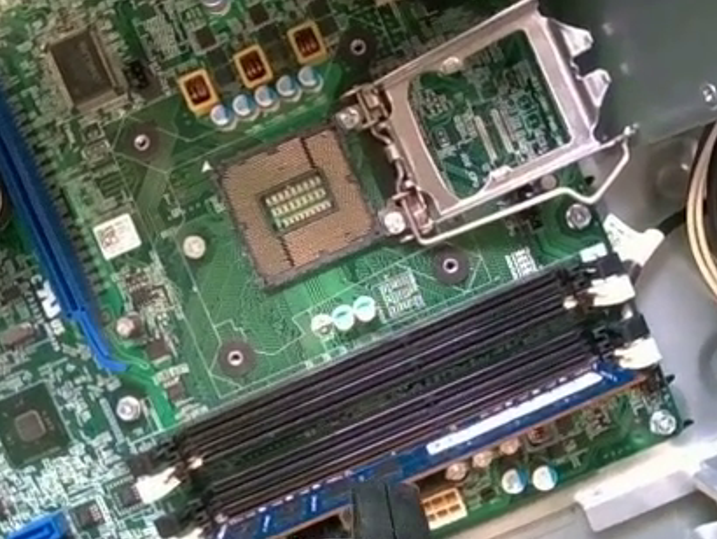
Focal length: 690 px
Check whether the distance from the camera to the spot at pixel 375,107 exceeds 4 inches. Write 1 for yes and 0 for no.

1

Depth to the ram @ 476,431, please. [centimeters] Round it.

That's 20 centimeters.

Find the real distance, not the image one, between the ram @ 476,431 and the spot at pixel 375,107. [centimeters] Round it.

My estimate is 10 centimeters.

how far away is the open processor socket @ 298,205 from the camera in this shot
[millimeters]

I'd estimate 220 millimeters.

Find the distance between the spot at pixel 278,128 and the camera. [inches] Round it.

It's roughly 9 inches from the lens.

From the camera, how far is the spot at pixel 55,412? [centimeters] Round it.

The depth is 22 centimeters.

